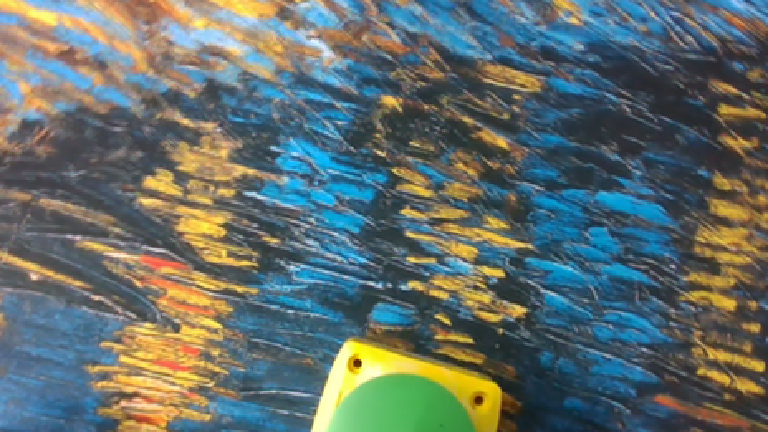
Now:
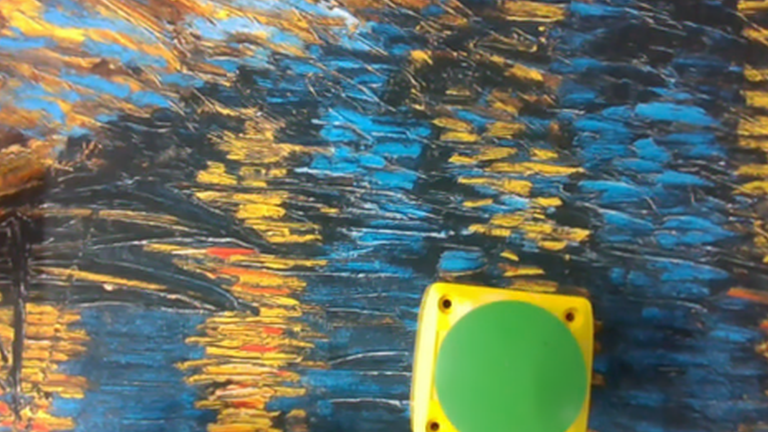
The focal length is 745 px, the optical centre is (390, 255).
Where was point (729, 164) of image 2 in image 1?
[679, 269]
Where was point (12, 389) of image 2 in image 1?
out of view
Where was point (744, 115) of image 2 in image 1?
[704, 221]
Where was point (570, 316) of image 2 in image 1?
[478, 400]
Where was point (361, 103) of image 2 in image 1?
[322, 138]
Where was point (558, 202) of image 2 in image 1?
[502, 275]
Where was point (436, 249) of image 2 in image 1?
[370, 298]
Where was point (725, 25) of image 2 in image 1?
[702, 127]
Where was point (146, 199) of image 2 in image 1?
[87, 195]
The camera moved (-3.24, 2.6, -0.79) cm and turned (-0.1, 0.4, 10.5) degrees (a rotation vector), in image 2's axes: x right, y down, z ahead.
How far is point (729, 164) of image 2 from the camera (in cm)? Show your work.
Match in image 1: (679, 269)
Lens distortion: small
Corrected for the turn = (679, 269) rotated by (0.1, -0.4, -10.5) degrees = (671, 215)
Parallax in x = 671 − 729 = -58 px
Pixels from centre = 671 − 390 = 281 px
Depth = (focal length × move right − pixels from centre × move ahead) ÷ parallax = (745 × (-3.24) − 281 × (-0.79)) ÷ (-58) = (-2413.8 − (-221.99)) ÷ (-58) = -2191.81 ÷ (-58) = 37.8 cm
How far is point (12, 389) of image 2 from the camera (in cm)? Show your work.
Match in image 1: out of view, so can't triangulate
Depth ≈ 37.9 cm
